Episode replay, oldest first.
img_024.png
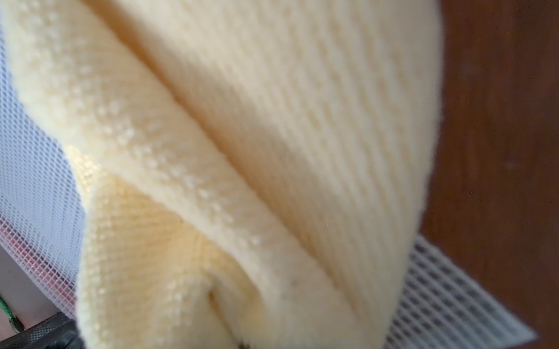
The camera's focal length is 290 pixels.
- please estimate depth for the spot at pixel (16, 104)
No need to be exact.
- Looks like 10 cm.
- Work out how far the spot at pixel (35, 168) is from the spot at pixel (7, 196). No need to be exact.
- About 5 cm apart.
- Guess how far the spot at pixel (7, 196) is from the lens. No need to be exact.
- I'd estimate 13 cm.
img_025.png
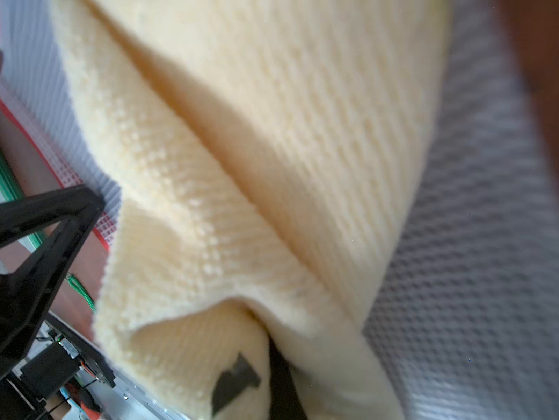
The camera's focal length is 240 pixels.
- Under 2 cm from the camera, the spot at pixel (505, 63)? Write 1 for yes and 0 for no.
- 0
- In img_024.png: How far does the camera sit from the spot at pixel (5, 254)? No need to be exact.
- 17 cm or so.
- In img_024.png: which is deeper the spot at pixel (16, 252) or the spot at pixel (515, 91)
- The spot at pixel (16, 252) is more distant.
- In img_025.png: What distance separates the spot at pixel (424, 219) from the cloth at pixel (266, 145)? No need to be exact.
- I'd say 4 cm.
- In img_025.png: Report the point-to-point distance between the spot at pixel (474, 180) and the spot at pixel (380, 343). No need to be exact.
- Around 6 cm.
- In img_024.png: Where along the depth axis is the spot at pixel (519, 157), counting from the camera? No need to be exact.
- The depth is 6 cm.
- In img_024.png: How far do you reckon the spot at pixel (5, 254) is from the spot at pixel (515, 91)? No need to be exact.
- Somewhere around 26 cm.
